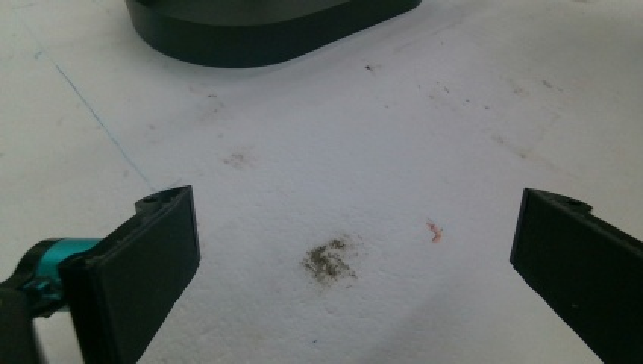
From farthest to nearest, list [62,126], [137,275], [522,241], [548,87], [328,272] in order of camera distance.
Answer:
[548,87], [62,126], [328,272], [522,241], [137,275]

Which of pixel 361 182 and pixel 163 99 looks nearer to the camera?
pixel 361 182

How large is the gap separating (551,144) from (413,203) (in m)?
0.12

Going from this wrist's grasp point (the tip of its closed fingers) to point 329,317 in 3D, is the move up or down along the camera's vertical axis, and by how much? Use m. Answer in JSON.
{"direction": "down", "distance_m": 0.047}

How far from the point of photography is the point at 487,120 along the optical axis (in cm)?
22.6

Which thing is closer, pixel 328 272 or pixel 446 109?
pixel 328 272

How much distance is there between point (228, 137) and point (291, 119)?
4.0 cm

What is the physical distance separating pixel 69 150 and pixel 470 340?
0.21m

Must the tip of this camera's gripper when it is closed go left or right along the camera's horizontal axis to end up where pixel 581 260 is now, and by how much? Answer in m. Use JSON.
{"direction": "right", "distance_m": 0.049}

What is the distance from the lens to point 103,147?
0.560 ft

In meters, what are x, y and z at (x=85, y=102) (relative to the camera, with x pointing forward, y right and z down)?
(0.189, -0.137, -0.046)

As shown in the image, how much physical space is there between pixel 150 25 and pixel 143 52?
0.071ft

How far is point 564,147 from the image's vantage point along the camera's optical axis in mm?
218

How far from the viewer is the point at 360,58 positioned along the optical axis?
254 mm

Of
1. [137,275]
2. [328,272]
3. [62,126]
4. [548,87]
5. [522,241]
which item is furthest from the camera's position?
[548,87]

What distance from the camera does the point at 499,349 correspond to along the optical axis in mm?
133

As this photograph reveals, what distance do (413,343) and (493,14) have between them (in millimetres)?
349

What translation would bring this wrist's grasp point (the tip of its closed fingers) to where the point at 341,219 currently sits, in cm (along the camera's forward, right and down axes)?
(4.9, 0.0, 1.1)

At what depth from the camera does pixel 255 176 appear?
171mm

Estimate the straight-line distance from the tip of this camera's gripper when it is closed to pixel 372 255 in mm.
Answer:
49

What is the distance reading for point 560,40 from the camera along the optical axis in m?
0.32

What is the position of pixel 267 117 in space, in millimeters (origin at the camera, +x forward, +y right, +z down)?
(200, -33, -39)

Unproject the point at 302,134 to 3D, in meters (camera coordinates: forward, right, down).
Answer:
(0.195, -0.011, -0.028)

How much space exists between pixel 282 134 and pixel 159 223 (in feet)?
0.42

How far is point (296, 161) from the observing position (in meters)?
0.18

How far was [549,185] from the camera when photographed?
0.19m

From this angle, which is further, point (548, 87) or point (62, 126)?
point (548, 87)
